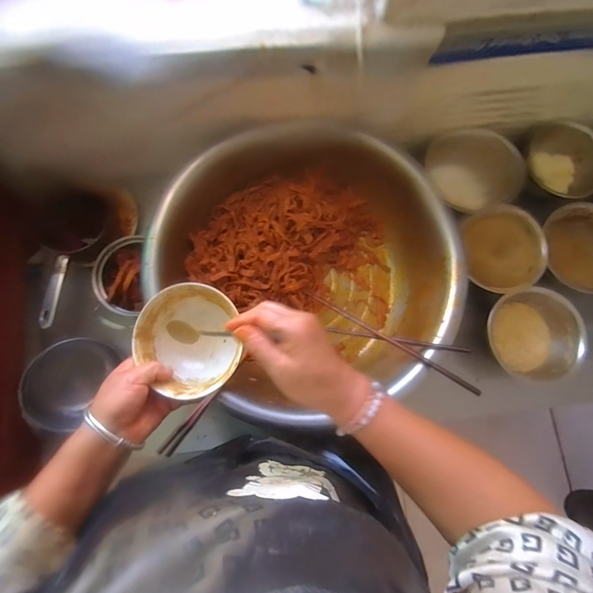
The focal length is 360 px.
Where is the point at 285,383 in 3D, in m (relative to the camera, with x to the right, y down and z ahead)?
(-0.010, 0.076, 0.310)

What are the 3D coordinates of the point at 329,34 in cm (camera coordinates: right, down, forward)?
(4.9, -38.7, 52.5)

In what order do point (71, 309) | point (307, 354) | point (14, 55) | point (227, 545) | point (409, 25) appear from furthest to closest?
1. point (71, 309)
2. point (14, 55)
3. point (409, 25)
4. point (307, 354)
5. point (227, 545)

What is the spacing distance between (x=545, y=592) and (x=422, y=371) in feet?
1.24

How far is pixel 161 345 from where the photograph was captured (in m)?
0.44

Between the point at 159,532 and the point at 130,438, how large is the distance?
0.558 ft

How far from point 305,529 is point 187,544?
74mm

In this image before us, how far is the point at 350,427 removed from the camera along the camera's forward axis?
0.31 m

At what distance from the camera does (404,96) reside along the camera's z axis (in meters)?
0.64

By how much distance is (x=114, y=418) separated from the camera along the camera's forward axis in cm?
36.8

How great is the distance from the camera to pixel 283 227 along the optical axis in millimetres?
731

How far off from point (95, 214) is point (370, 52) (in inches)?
23.97

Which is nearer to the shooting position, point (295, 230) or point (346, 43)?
point (346, 43)

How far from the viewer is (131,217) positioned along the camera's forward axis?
796mm

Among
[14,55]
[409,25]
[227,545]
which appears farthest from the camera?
[14,55]

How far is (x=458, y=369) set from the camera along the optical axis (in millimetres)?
797

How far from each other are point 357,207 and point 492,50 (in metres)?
0.33

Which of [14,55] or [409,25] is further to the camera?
[14,55]

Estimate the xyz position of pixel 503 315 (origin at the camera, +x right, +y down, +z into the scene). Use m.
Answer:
(0.447, 0.041, 0.766)

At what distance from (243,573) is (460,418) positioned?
0.66 metres

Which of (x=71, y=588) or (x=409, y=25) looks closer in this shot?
(x=71, y=588)

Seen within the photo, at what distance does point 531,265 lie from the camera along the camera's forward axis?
738mm

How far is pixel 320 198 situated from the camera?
0.74 meters
